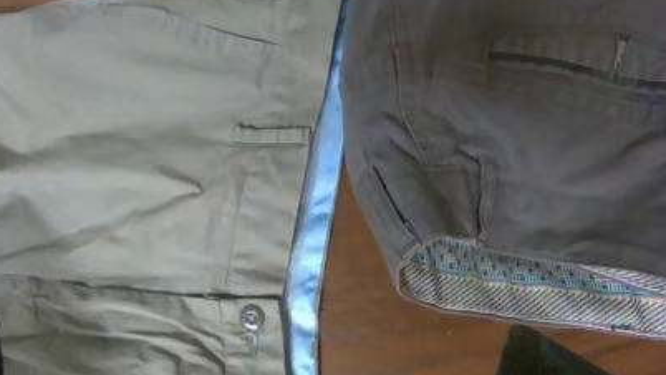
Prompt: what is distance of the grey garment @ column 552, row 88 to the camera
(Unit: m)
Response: about 0.295 m

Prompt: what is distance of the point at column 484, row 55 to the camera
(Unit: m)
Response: about 0.293 m

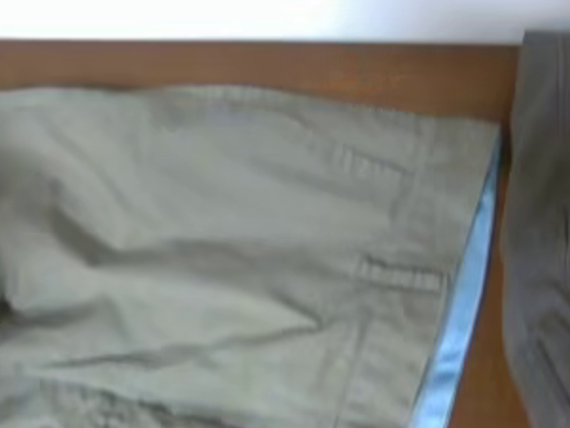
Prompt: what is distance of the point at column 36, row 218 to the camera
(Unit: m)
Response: about 0.432 m

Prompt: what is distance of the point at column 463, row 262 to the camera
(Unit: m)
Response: about 0.367 m

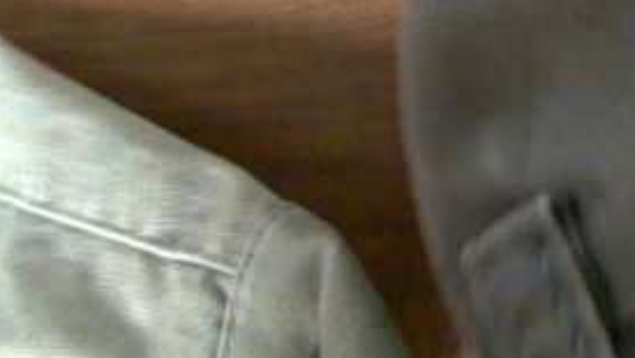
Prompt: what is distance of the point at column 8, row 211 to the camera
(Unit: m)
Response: about 0.154 m

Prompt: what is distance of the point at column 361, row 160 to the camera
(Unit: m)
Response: about 0.145 m

